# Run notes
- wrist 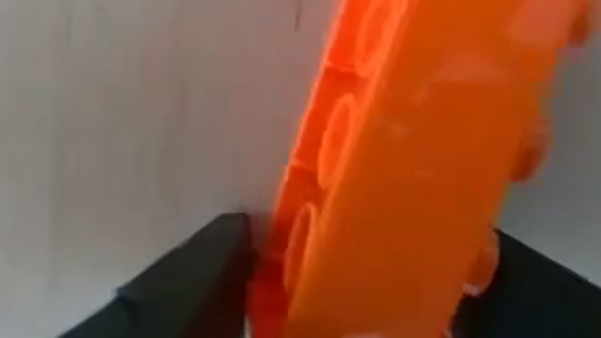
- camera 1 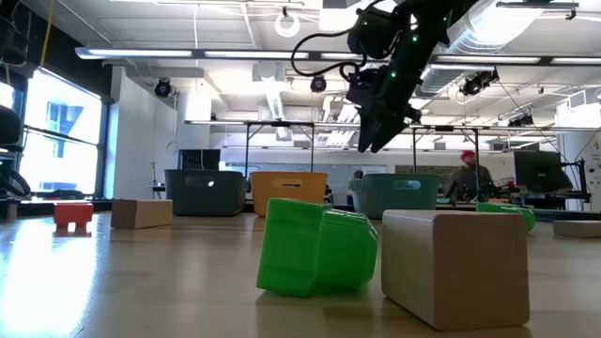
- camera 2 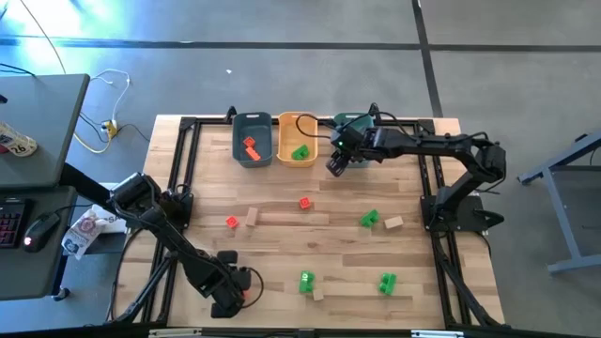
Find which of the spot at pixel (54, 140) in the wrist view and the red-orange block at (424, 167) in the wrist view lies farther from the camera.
the spot at pixel (54, 140) in the wrist view
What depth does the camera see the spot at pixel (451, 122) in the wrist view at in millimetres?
around 72 mm
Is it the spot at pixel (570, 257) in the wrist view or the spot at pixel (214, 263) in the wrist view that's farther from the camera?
the spot at pixel (570, 257) in the wrist view
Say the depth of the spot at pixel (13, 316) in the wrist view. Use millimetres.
around 108 mm
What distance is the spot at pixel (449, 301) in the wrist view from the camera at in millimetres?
around 78 mm
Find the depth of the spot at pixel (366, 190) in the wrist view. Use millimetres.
around 74 mm
